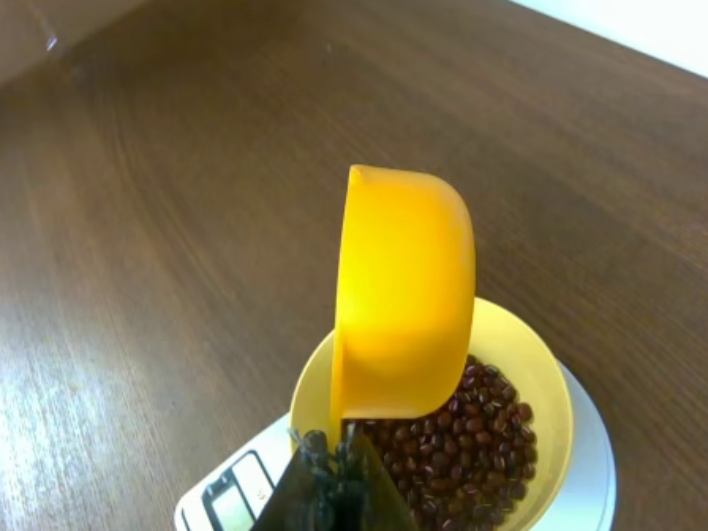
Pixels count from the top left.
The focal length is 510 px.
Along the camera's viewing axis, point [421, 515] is 22.7 centimeters out.
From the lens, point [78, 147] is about 58.0 centimeters away.
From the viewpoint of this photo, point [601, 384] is 28.7 centimeters away.
